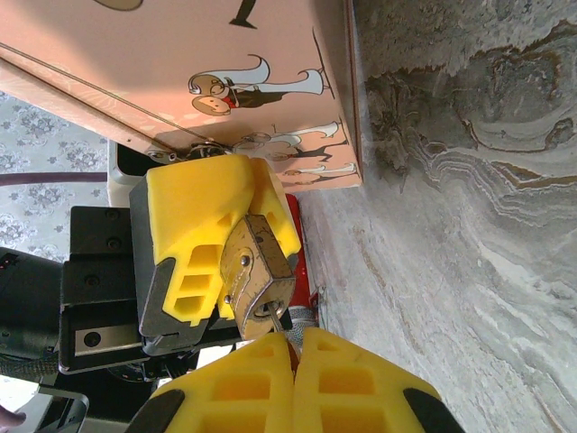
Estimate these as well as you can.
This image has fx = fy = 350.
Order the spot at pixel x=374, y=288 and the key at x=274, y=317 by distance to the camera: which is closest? the key at x=274, y=317
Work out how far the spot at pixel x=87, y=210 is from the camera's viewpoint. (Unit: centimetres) 15.6 centimetres
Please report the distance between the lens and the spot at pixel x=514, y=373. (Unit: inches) 4.8 inches
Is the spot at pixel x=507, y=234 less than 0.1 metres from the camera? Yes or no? no
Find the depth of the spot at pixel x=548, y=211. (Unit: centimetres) 10.5 centimetres
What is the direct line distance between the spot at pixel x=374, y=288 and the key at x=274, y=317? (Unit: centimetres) 16.6 centimetres
